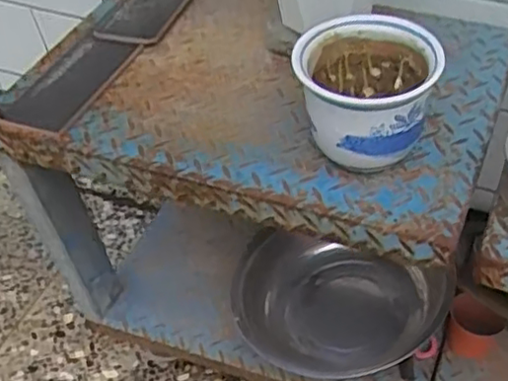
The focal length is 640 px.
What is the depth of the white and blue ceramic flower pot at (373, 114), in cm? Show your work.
Opposite edges: (368, 13), (367, 171)
Physical size ≈ 17.9 cm
Apparent size = sqrt((368 - 367)^2 + (171 - 13)^2) = 158 px
Depth = focal length * physical size / apparent size = 640 * 17.9 / 158 = 72.5 cm
